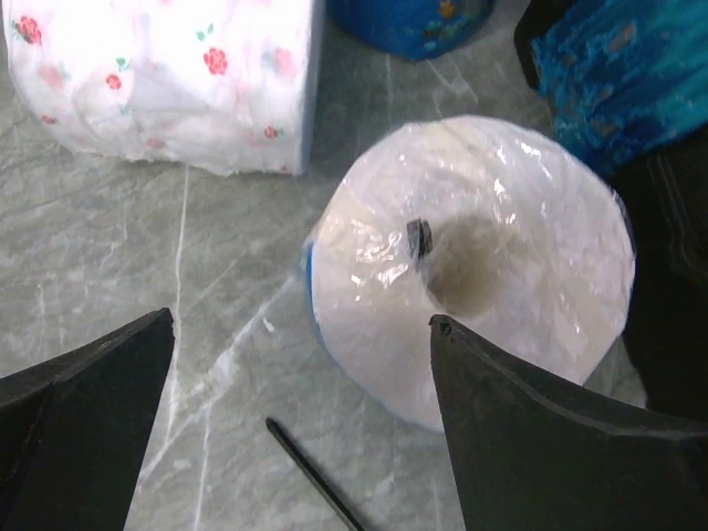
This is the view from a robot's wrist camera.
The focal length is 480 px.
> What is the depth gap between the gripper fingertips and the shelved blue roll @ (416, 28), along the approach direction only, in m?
0.174 m
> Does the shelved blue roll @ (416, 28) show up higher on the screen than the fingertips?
Yes
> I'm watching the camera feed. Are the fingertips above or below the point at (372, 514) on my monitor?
Above
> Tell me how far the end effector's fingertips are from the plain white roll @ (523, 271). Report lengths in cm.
7.9 cm
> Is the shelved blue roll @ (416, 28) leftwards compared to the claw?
No
